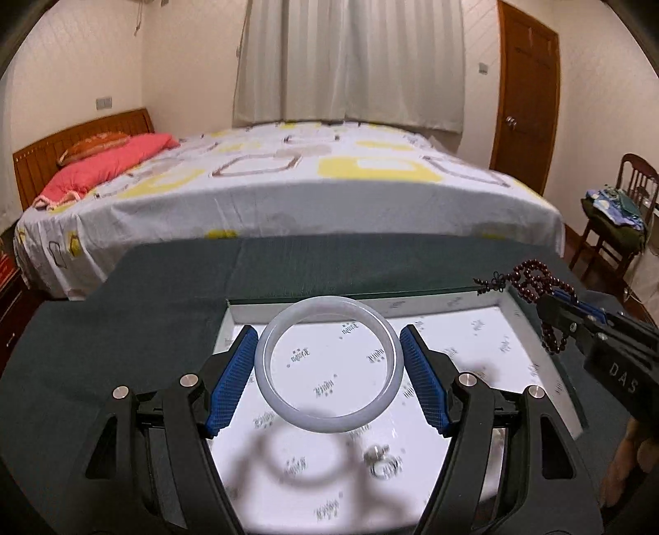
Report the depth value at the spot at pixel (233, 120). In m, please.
1.56 m

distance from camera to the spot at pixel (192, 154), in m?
0.87 m

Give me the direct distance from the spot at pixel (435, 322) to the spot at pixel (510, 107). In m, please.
2.27 m

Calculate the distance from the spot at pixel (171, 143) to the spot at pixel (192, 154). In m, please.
0.59 m

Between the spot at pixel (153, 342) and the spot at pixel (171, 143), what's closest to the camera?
the spot at pixel (153, 342)

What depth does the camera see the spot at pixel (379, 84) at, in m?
1.37 m

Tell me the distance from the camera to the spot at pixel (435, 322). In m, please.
0.26 m

